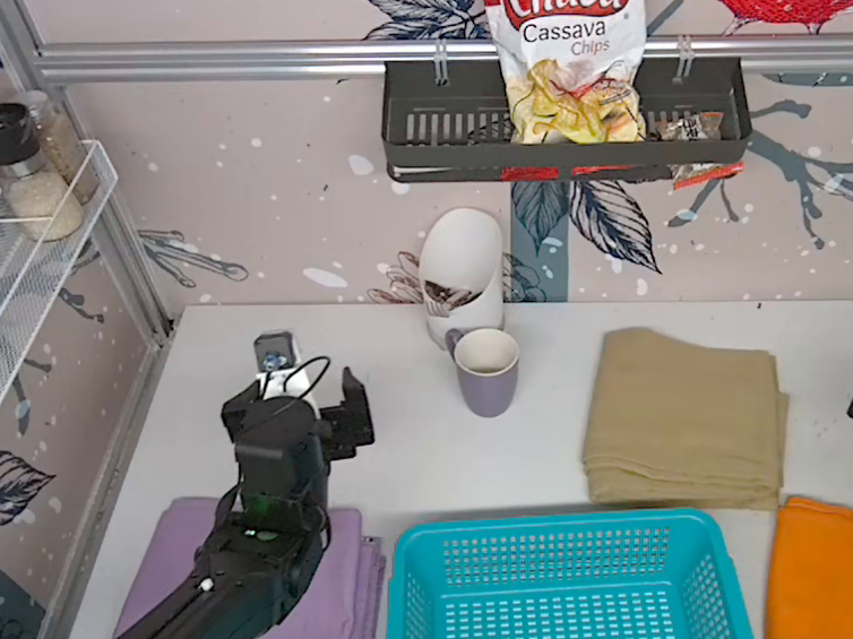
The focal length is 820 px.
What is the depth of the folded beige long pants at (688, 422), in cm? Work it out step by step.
True size ≈ 25.6 cm
Opposite edges: (588, 412), (787, 433)
Apparent size = √((787 − 588)² + (433 − 412)²) = 200 px
Distance = focal length × true size / apparent size = 820 × 25.6 / 200 = 105.0 cm
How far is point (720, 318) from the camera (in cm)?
122.9
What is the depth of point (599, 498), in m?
1.01
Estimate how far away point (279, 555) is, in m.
0.64
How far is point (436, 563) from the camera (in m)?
0.90
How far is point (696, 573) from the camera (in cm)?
89.8
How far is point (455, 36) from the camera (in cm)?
97.5
